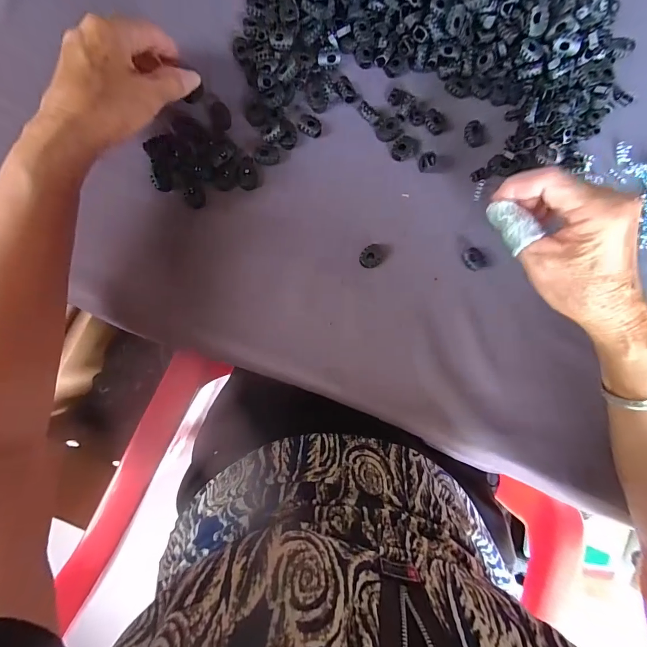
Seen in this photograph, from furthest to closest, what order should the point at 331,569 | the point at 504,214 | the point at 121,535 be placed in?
the point at 121,535 > the point at 504,214 > the point at 331,569

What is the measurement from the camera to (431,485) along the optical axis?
0.31 metres

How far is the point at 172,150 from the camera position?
12.24 inches

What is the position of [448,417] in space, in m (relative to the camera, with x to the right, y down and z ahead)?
(0.110, 0.082, 0.305)

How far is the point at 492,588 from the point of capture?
239 mm

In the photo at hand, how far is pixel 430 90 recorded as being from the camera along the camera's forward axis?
33.2 centimetres

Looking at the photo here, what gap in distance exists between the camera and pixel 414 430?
0.998ft

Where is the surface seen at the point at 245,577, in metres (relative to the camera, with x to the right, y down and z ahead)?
(-0.045, 0.146, 0.200)

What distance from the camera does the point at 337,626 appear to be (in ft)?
0.58

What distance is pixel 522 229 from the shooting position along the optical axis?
24.9 cm

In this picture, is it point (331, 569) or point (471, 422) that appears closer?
point (331, 569)

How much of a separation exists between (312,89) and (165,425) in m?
0.35

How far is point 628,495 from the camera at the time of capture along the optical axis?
0.30 meters

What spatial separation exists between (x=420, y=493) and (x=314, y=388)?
12.6 cm

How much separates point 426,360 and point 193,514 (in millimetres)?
259

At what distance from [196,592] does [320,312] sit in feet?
0.69

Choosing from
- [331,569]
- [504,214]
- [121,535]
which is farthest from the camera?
[121,535]

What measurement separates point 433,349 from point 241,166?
240mm

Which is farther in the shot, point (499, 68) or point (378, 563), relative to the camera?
point (499, 68)

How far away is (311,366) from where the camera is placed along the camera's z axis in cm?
31.6

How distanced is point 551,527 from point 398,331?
0.26m

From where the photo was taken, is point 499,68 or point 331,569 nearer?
point 331,569

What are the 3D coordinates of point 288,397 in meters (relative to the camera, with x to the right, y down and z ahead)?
(-0.043, 0.092, 0.432)
